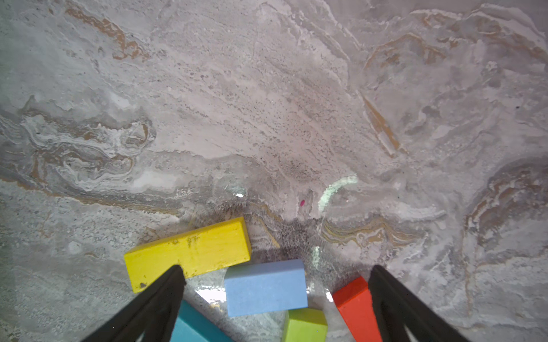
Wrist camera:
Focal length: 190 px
the light blue block at x=265, y=287 measured length:
6.0 centimetres
dist the light blue block at x=265, y=287 to the loose yellow block at x=188, y=253:
6.2 centimetres
est. length of the loose yellow block at x=188, y=253:
9.1 centimetres
